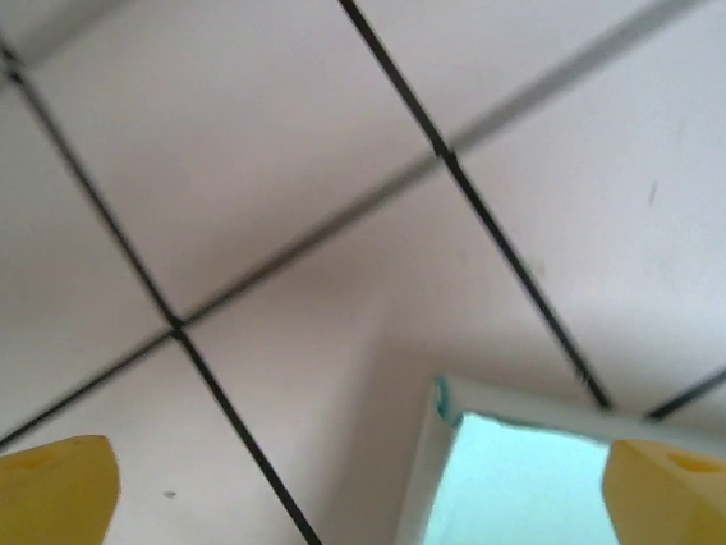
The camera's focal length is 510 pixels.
> distance from camera to the box at [515, 494]? Answer in cm. Number only.
15.5
> Quick one: depth of the surface at [317, 193]? Answer in cm. Number only.
15.6
> What is the true 3D distance from the box at [515, 494] to the surface at [249, 421]? Answer in cm. Number only.
8.6
> depth of the surface at [249, 421]
Answer in cm. Number only.
16.0
> Estimate depth: the surface at [272, 417]. Answer in cm. Number only.
15.9
> Distance of the surface at [240, 287] from the lens? Answer in cm. Number only.
15.9
> What's the distance from my viewpoint to the surface at [557, 390]? Answer in cm. Number only.
15.4
> Depth reading at the surface at [660, 269]? Answer in cm. Number only.
15.0
